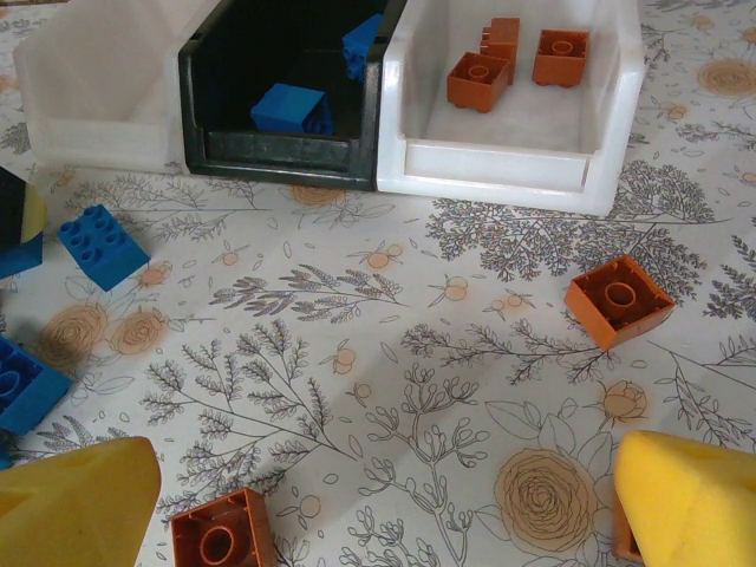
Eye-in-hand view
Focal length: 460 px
the orange lego at [220, 538] left-right relation to gripper: Left.
fingertip plane to the orange lego at [220, 538]: 1.9 inches.
